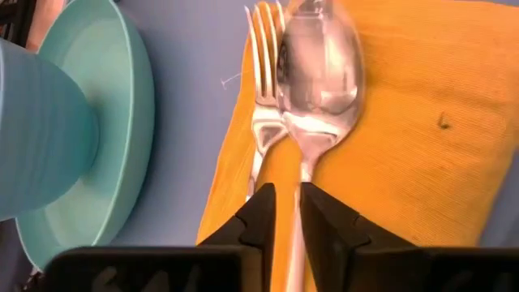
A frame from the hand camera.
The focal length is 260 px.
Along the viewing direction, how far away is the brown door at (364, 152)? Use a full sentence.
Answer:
I can't spot any brown door.
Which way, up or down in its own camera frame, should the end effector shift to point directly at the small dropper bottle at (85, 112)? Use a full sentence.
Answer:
This image doesn't seem to have a small dropper bottle in it.
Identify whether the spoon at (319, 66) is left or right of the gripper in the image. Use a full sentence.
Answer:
Aligning the TCP with the spoon at (319, 66) requires a shift to the right.
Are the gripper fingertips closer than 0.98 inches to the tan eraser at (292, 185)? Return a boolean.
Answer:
I can't answer that: there isn't a tan eraser in the photo.
